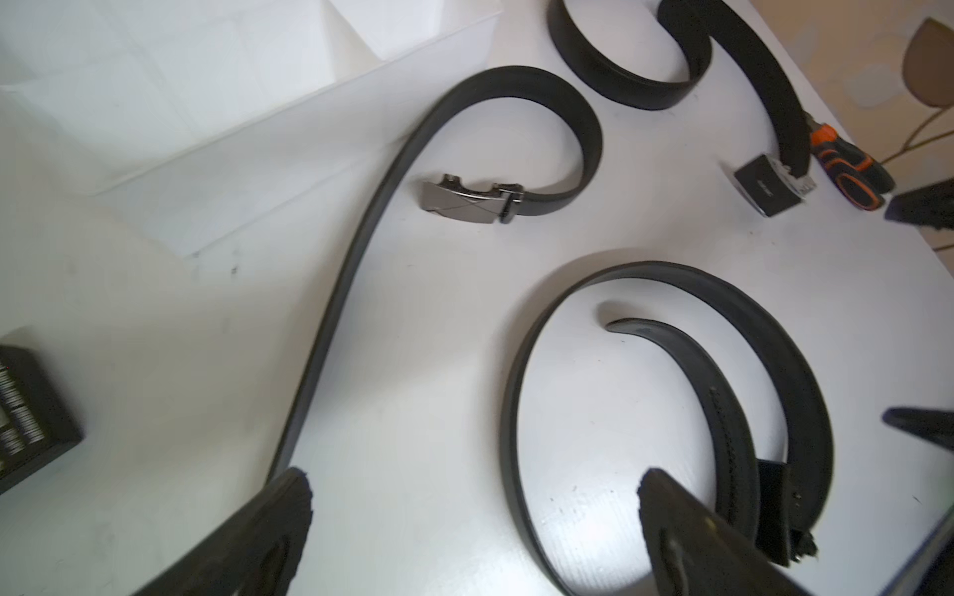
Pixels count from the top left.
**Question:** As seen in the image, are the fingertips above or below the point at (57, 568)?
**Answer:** above

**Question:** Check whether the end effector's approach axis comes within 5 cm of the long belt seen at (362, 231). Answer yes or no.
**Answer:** no

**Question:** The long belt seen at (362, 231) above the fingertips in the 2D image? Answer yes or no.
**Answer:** yes

